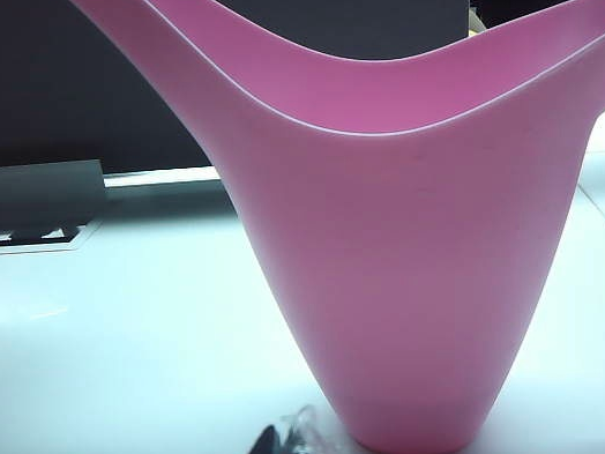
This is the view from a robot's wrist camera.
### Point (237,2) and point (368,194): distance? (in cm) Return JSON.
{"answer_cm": 42.8}

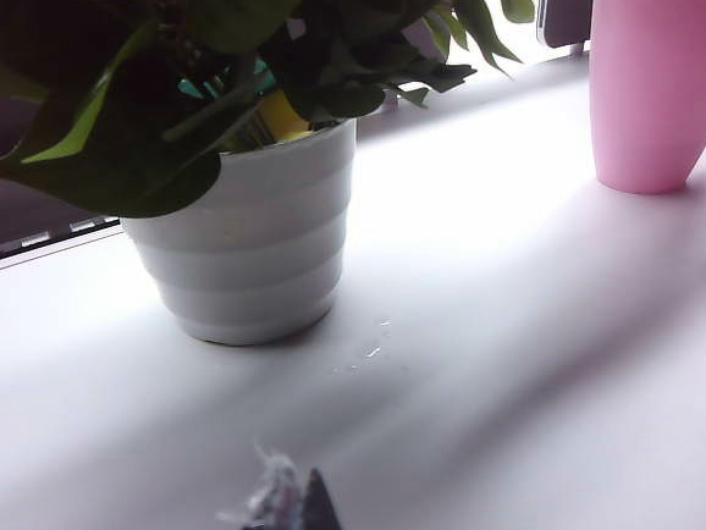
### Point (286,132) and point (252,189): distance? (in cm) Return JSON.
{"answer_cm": 3.4}

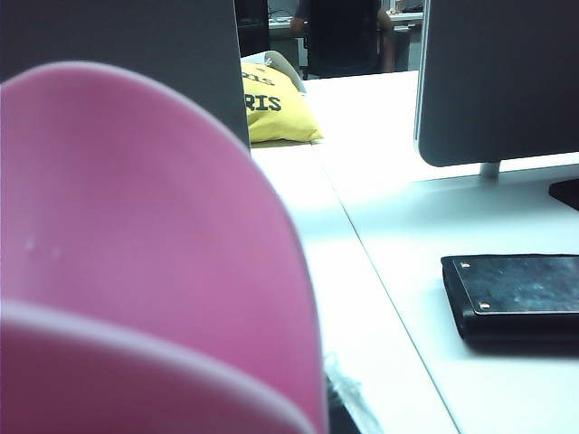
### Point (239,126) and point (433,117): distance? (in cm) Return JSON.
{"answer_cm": 22.3}

